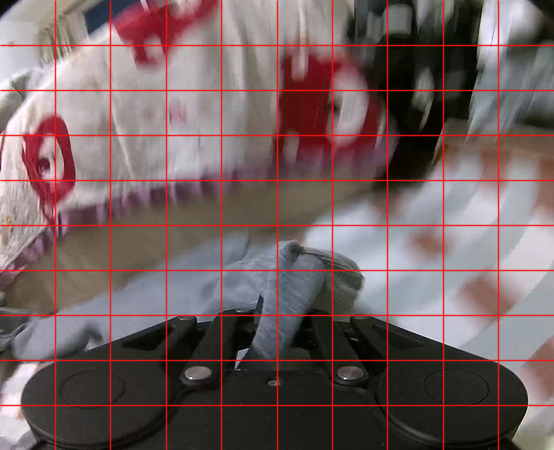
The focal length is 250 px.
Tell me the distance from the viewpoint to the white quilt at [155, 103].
It's about 359 mm away.
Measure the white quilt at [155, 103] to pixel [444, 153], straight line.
Roughly 533 mm.
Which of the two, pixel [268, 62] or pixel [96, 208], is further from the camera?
That's pixel [96, 208].
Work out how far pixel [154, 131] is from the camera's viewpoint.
About 376 mm from the camera.
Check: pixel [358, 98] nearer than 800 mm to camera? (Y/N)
Y
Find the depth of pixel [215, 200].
Roughly 457 mm from the viewpoint.
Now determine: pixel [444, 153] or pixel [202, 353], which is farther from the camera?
Pixel [444, 153] lies farther out.
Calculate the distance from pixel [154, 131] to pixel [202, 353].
Straight line: 415 mm.
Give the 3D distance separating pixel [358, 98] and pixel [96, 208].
Best guess: 517 mm.
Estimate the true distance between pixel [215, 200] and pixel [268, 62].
About 261 mm apart.
